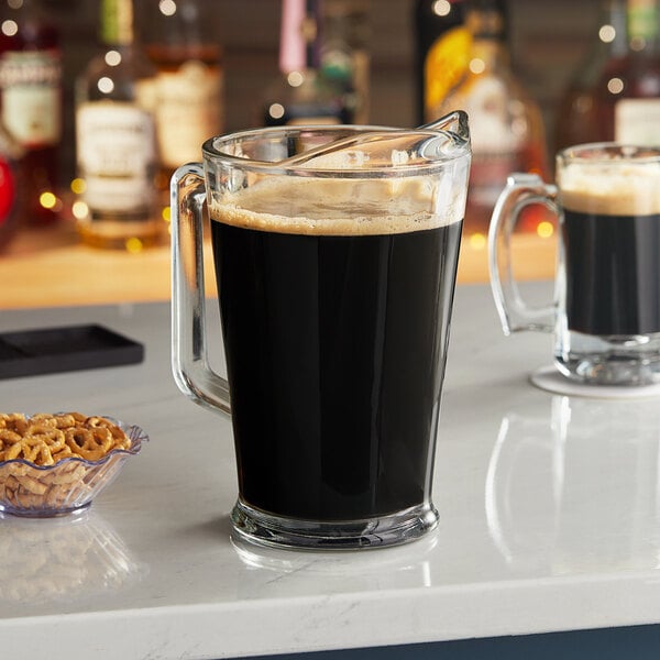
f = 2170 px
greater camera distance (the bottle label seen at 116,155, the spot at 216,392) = bottle label seen at 116,155
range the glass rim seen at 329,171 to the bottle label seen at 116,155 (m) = 1.20
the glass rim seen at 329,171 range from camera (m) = 1.10
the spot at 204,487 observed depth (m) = 1.26
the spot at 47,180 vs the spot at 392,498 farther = spot at 47,180
